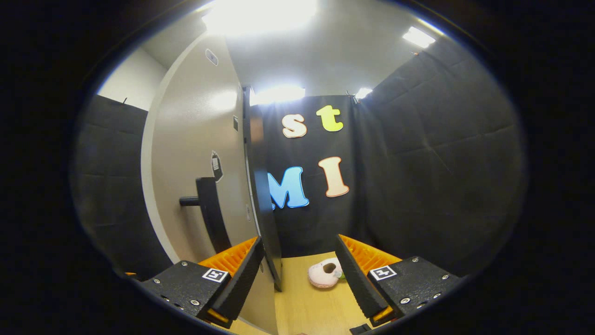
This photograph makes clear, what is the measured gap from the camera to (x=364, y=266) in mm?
79

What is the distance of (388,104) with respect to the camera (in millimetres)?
748

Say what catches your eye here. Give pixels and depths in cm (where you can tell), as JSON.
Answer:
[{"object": "table", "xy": [302, 302]}, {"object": "pink doughnut-shaped toy", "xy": [325, 275], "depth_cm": 46.7}]

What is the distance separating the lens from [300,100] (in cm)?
116.7

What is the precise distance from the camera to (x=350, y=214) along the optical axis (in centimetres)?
94.0

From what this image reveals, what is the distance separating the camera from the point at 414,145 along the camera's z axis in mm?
609

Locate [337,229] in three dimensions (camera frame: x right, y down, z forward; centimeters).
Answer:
(27.0, 45.0, 92.4)

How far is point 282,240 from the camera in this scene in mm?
913

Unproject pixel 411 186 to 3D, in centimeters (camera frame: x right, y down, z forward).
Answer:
(61.3, 9.3, 63.6)

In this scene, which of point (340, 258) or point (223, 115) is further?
point (223, 115)

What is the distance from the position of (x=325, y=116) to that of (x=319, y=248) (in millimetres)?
1135

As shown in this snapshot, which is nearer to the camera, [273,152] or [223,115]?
[223,115]

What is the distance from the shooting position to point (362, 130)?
3.334ft

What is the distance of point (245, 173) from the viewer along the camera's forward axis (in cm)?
38.9

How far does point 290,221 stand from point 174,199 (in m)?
0.889

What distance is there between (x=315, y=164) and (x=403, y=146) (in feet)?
1.949

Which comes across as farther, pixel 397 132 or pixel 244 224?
pixel 397 132

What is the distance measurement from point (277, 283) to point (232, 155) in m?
0.501
